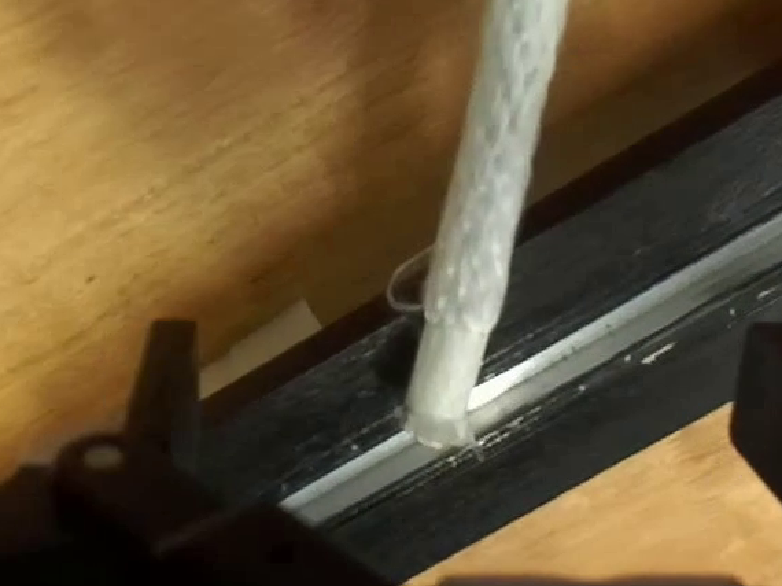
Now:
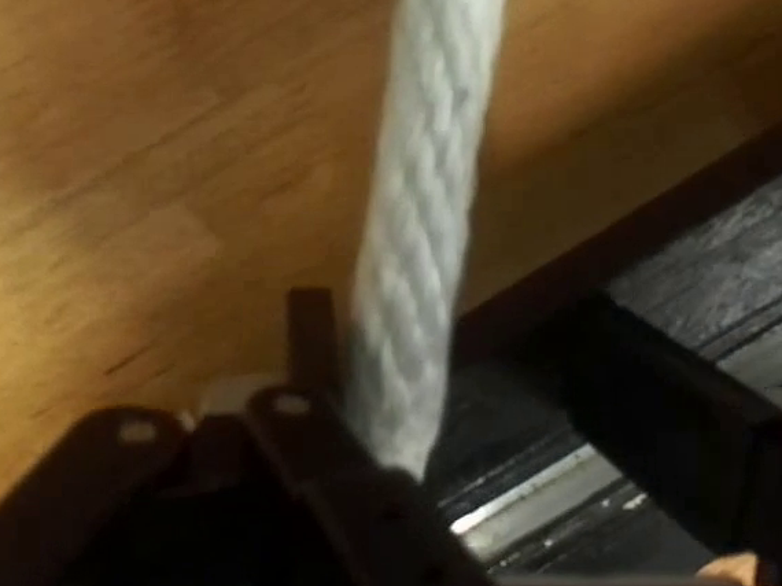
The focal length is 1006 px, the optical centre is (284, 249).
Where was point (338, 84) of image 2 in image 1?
[439, 55]
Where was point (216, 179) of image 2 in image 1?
[342, 130]
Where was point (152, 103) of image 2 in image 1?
[295, 72]
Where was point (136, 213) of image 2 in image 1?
[280, 158]
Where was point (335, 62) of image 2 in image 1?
[438, 38]
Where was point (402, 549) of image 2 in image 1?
on the gripper
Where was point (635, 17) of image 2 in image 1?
out of view
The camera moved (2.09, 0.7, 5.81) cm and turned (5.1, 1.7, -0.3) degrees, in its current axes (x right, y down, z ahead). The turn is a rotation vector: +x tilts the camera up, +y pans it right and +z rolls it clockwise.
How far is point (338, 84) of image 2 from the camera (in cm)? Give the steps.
Same point in image 1: (439, 55)
Lens distortion: small
With the camera's turn undone = (439, 55) rotated by (-5.1, -1.7, 0.3) degrees = (408, 148)
Disparity in x = 408 - 338 = 70 px
Pixels from centre = 408 - 284 = 124 px
Depth = (focal length · move right - pixels from centre · move ahead) / disparity = (1006 · 2.09 - 124 · 5.81) / 70 = (2102.54 - 720.44) / 70 = 1382.1 / 70 = 19.7 cm
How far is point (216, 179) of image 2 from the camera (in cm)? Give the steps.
Same point in image 1: (342, 130)
Lens distortion: small
With the camera's turn undone = (342, 130) rotated by (-5.1, -1.7, 0.3) degrees = (312, 220)
Disparity in x = 312 - 216 = 96 px
Pixels from centre = 312 - 284 = 28 px
Depth = (focal length · move right - pixels from centre · move ahead) / disparity = (1006 · 2.09 - 28 · 5.81) / 96 = (2102.54 - 162.68) / 96 = 1939.86 / 96 = 20.2 cm
